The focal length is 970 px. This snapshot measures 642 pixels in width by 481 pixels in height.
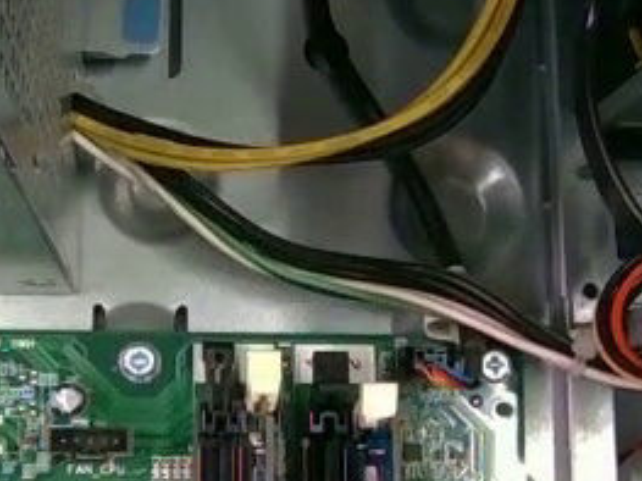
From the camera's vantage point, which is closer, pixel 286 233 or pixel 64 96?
pixel 64 96

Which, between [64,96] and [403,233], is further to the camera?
[403,233]

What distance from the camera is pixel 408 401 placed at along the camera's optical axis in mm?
198

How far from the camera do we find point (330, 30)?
0.732ft

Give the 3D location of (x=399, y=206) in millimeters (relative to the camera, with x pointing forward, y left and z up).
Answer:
(217, -17, 7)

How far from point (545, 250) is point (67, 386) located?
10.8cm

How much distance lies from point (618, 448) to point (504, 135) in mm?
74

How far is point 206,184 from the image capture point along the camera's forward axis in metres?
0.208

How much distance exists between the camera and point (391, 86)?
22.4 centimetres

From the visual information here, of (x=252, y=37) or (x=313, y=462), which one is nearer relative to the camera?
(x=313, y=462)

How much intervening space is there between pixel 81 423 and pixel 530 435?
95 mm

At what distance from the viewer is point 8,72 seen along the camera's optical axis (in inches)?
4.38

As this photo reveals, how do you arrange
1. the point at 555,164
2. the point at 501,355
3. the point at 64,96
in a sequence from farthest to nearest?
the point at 555,164 → the point at 501,355 → the point at 64,96

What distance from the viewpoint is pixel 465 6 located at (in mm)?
232

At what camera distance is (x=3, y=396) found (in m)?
0.185

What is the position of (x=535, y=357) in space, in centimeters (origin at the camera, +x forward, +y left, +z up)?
(21.0, -4.5, -2.5)

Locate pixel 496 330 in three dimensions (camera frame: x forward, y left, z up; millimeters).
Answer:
(195, -34, -18)

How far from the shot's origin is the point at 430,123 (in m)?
0.168

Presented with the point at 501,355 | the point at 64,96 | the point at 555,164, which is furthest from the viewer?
the point at 555,164

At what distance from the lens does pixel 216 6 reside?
0.222 metres

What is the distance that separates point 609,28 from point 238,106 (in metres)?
0.077

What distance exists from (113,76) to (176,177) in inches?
1.57

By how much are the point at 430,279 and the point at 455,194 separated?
29 millimetres
